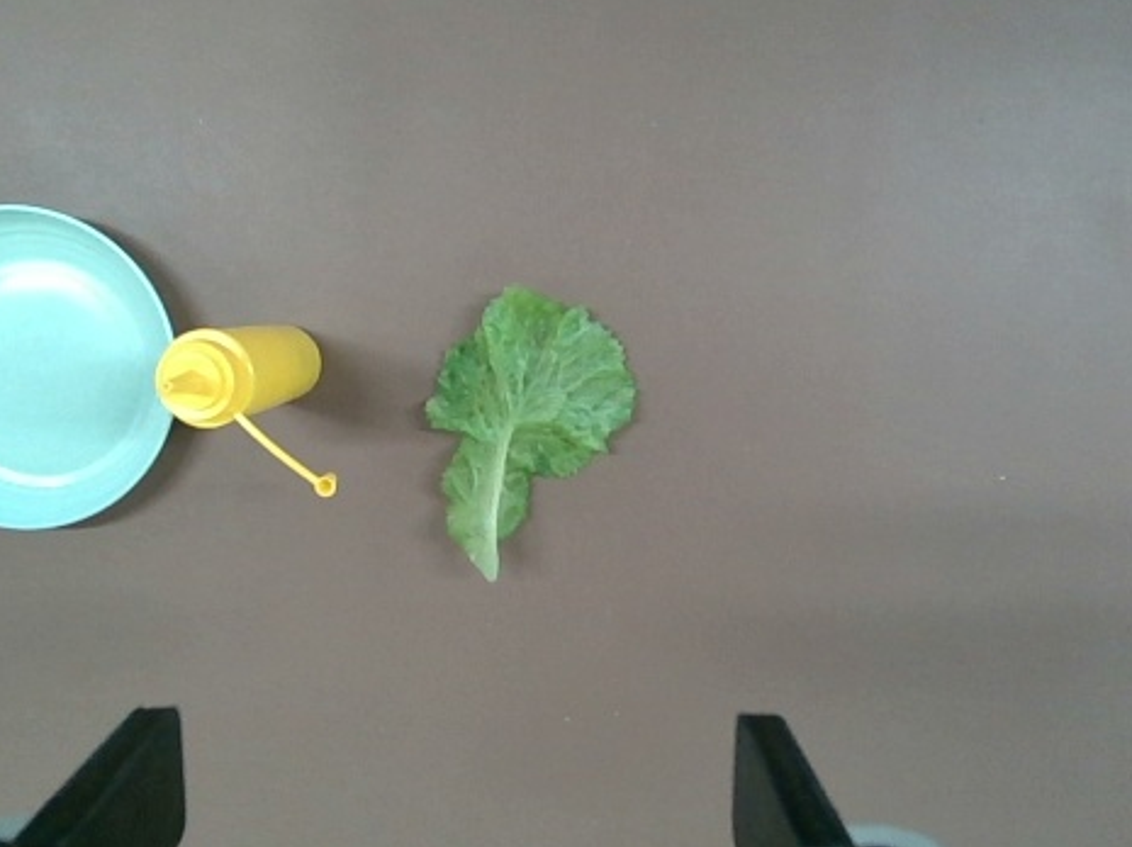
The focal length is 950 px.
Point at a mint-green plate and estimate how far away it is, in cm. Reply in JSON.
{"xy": [13, 334], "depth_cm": 58.7}
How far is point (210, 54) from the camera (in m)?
0.573
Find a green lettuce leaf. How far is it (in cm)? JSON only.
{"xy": [536, 390], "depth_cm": 57.1}
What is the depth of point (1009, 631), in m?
0.596
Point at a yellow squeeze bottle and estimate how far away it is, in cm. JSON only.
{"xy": [217, 376], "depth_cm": 43.8}
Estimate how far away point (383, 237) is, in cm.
58.2
